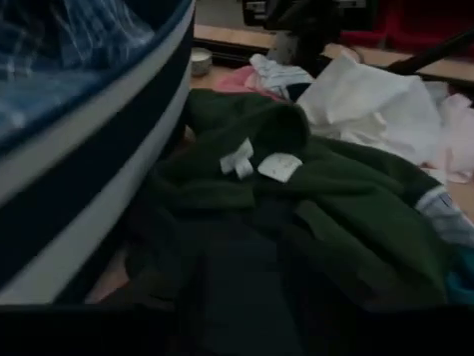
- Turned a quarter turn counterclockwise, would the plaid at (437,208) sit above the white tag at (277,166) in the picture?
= yes
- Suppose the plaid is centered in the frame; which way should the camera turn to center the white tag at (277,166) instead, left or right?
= left
